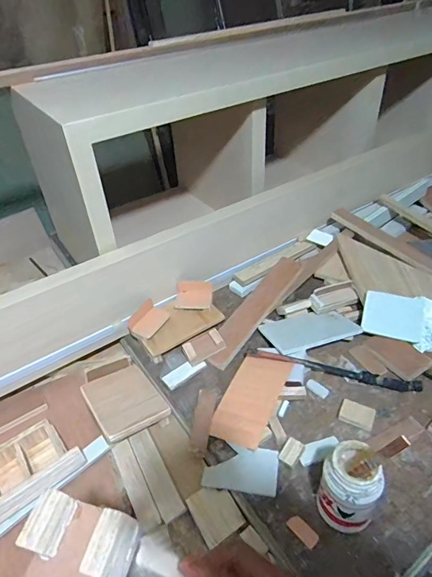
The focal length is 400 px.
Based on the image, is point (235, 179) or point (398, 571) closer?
point (398, 571)

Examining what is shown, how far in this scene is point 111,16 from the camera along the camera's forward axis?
213.5cm

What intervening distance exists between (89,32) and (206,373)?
2047mm

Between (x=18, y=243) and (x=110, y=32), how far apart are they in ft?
4.081

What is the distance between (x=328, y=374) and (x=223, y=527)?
330mm

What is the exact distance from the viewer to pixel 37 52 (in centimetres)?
198.7

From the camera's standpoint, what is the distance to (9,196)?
187.8cm

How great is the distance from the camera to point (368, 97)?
1234 mm

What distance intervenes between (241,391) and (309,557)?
0.904 feet

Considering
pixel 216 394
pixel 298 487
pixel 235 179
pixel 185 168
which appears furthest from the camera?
pixel 185 168

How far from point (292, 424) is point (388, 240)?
52.7cm

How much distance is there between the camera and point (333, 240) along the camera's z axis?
1018 mm

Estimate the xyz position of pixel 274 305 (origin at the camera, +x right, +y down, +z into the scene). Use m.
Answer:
(0.134, 0.040, 0.919)

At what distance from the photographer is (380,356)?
799mm

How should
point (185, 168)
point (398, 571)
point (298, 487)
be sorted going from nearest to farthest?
point (398, 571) → point (298, 487) → point (185, 168)

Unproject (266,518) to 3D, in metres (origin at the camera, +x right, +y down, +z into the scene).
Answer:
(0.075, 0.345, 0.597)

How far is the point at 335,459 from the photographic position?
0.528m

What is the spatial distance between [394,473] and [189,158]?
1.010 metres

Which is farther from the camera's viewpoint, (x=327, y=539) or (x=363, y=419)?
(x=363, y=419)

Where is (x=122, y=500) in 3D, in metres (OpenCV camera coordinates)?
(-0.158, 0.359, 0.673)

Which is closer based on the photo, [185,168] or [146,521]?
[146,521]

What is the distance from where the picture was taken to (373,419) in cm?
68.7

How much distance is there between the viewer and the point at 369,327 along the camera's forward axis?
83.3 centimetres
